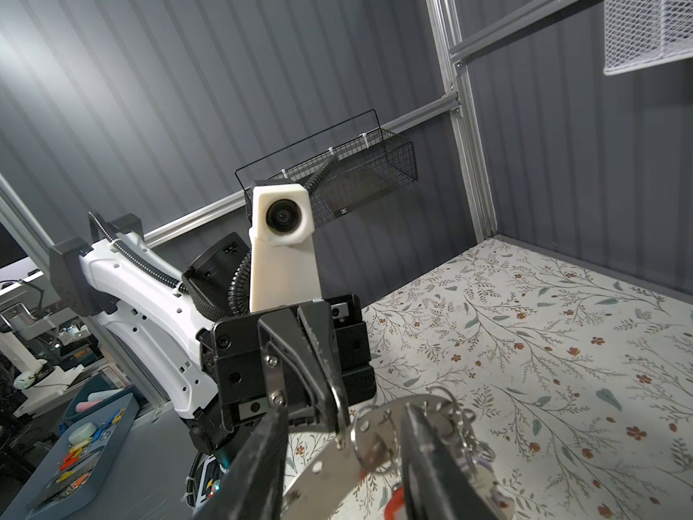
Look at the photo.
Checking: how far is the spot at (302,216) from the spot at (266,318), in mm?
62 mm.

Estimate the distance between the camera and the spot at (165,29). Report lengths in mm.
578 mm.

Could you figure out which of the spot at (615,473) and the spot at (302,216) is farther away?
The spot at (615,473).

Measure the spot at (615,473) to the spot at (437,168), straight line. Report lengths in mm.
678 mm.

